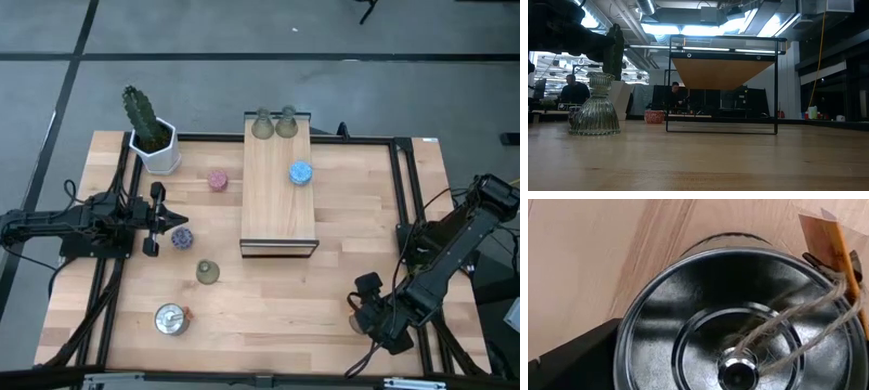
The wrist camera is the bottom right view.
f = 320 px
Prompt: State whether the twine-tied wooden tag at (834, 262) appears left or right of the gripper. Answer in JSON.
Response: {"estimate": "right"}

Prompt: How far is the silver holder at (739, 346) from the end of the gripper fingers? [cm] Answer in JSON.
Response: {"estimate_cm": 2.6}

